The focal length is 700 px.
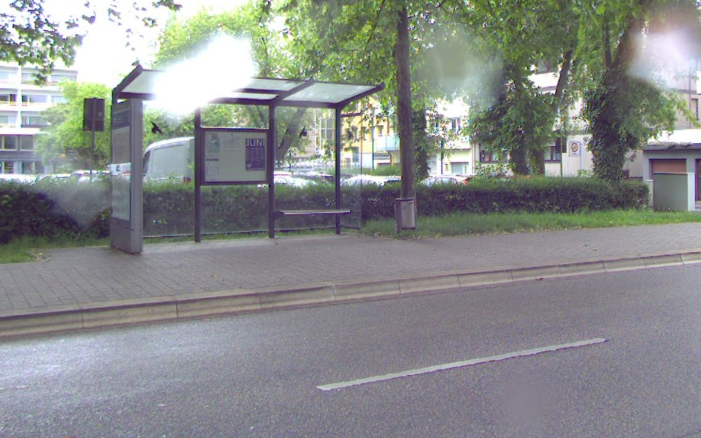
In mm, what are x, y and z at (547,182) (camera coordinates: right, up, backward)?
(5589, 1020, -20154)

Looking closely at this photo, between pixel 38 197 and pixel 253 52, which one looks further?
pixel 253 52

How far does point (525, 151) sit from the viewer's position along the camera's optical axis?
2772 centimetres

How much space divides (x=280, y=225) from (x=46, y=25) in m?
6.66

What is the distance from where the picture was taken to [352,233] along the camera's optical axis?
13.4 meters

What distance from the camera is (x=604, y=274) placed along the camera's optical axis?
1039 centimetres

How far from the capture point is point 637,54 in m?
20.4

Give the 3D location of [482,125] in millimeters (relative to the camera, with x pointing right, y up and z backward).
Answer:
(4899, 3396, -26192)

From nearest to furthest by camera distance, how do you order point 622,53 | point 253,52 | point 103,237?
1. point 103,237
2. point 622,53
3. point 253,52

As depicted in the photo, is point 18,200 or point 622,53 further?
point 622,53

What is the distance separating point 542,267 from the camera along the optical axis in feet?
35.2

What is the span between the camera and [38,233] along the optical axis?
40.3 feet

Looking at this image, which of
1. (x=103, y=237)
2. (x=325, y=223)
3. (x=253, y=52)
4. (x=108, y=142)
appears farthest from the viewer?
(x=253, y=52)

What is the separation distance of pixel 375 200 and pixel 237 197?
11.5ft

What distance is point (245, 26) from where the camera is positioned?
3944cm

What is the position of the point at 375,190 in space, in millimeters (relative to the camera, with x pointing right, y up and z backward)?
(613, 670, -17268)

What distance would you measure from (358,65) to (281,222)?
408cm

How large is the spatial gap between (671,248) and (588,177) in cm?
895

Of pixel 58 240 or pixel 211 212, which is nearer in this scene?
pixel 58 240

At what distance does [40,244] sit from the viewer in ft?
37.6

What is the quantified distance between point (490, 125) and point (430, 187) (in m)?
9.11

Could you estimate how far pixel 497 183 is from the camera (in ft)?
62.7

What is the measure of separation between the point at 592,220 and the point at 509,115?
9.62 metres
